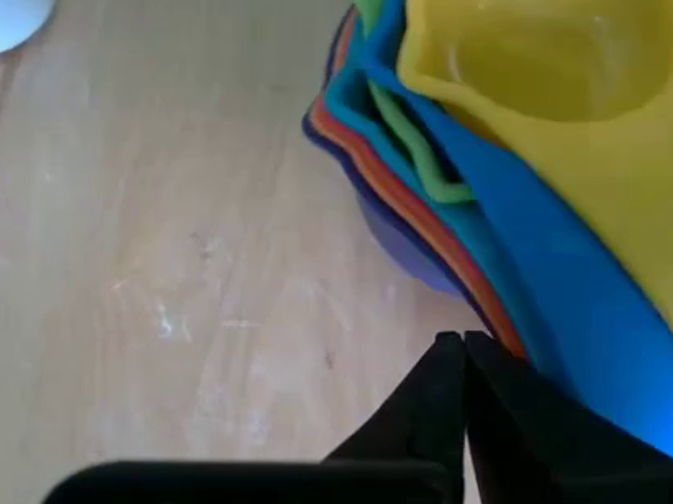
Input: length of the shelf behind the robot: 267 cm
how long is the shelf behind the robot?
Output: 267 cm
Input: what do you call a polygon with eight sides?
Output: a polygon with eight sides is called an octagon.
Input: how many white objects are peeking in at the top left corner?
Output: just one
Input: How much farther into the scene does pixel [117, 20] lie than pixel [388, 63]?
Output: 9.7 cm
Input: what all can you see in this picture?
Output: there's a stack of colorful nested cup-like pieces, a bit of something white in the corner, a light wooden surface and the dark gripper.
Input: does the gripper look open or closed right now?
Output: it looks closed, with its dark fingers together near the bottom of the view.
